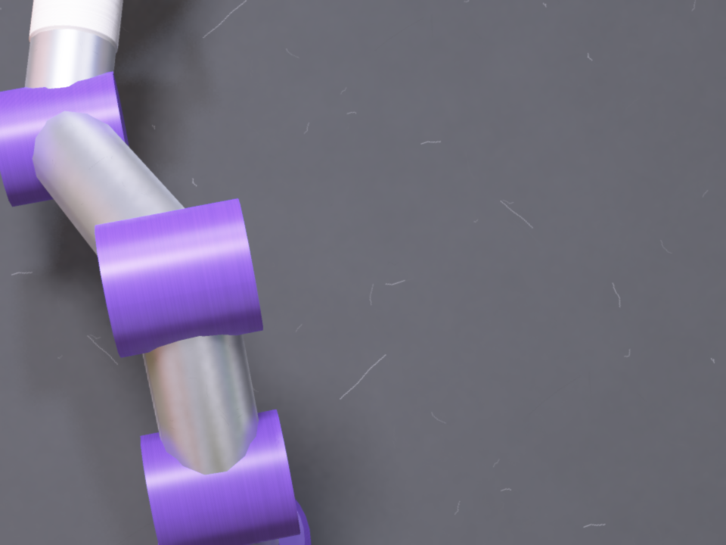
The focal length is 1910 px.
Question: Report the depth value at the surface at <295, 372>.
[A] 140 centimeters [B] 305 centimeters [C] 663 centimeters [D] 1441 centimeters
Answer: [A]

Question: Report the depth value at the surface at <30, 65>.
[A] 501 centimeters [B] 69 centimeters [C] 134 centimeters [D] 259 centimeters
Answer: [C]

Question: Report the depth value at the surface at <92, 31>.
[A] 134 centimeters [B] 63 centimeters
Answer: [A]

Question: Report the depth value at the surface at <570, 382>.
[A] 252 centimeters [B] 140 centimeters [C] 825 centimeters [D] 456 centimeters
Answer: [B]

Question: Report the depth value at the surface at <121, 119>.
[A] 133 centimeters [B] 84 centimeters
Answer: [A]

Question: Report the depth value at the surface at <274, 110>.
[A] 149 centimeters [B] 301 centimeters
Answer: [A]

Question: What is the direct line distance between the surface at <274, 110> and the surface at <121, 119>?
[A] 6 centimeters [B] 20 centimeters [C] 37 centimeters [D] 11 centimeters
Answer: [B]

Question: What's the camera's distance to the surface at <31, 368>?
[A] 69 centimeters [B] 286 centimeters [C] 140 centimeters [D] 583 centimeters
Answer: [C]

